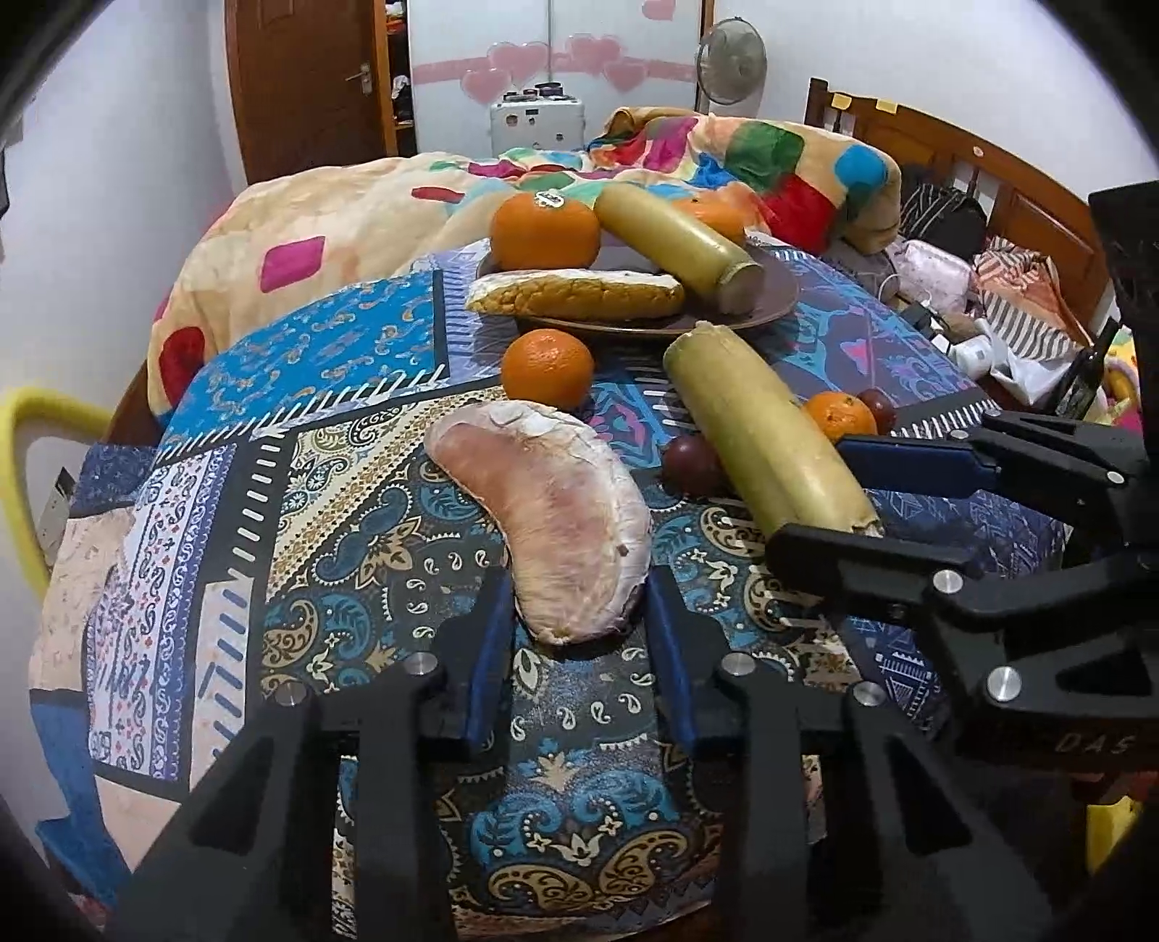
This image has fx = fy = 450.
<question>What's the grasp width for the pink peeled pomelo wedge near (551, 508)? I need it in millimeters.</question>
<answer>That'd be about 42 millimeters.</answer>
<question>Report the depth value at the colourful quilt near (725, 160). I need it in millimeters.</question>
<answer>About 644 millimeters from the camera.</answer>
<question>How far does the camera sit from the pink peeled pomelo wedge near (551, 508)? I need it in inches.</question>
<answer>5.0 inches, roughly.</answer>
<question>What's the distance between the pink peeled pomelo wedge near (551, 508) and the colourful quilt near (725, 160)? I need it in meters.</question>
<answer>The distance is about 0.819 meters.</answer>
